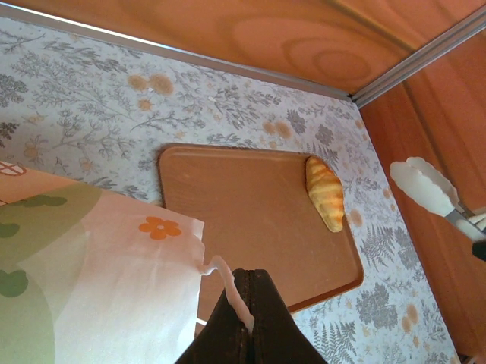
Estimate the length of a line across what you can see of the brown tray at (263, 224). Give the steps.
Physical size ~ 29.4 cm
Endpoints: (217, 147), (308, 304)
Size in pixels = sqrt((308 - 217)**2 + (304 - 147)**2) = 181 px
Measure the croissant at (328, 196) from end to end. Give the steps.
Physical size ~ 14.4 cm
Endpoints: (309, 158), (342, 224)
Size in pixels = sqrt((342 - 309)**2 + (224 - 158)**2) = 74 px
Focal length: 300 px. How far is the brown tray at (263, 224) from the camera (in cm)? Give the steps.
Depth = focal length * physical size / size in pixels = 300 * 29.4 / 181 = 48.7 cm
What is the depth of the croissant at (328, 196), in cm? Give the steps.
Depth = focal length * physical size / size in pixels = 300 * 14.4 / 74 = 58.4 cm
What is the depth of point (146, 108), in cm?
44.6
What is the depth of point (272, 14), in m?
0.545
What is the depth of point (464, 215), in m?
0.366
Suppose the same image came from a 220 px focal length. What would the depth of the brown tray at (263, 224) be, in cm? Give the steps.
Depth = focal length * physical size / size in pixels = 220 * 29.4 / 181 = 35.7 cm
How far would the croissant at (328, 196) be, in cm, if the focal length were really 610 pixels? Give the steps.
Depth = focal length * physical size / size in pixels = 610 * 14.4 / 74 = 118.7 cm
